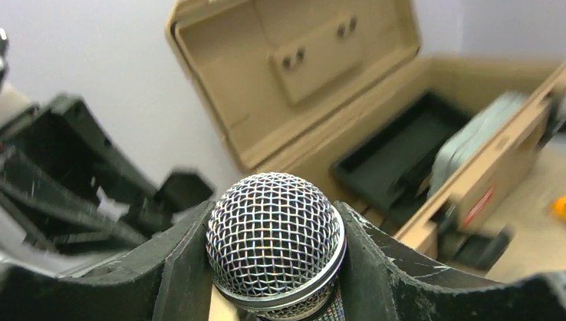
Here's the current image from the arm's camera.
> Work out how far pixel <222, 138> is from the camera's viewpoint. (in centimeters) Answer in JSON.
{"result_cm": 45.4}
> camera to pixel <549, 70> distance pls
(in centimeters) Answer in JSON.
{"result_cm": 48.8}
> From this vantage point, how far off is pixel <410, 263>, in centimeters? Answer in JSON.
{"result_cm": 7.9}
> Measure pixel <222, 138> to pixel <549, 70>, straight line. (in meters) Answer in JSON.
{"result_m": 0.484}
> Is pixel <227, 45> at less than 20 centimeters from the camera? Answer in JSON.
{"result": false}
